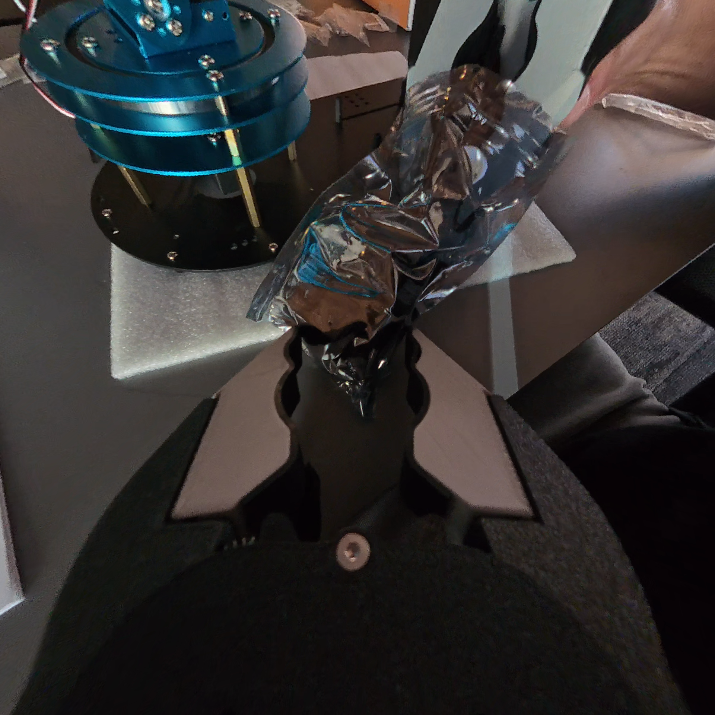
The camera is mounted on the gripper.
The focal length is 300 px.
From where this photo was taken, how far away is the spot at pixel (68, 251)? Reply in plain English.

The spot at pixel (68, 251) lies at roughly 18.4 cm from the camera.

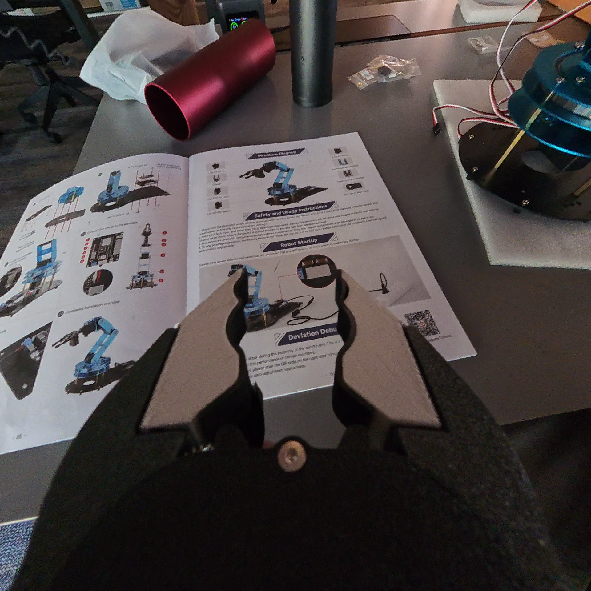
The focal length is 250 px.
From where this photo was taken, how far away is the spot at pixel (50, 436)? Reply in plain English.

The spot at pixel (50, 436) lies at roughly 15.8 cm from the camera.

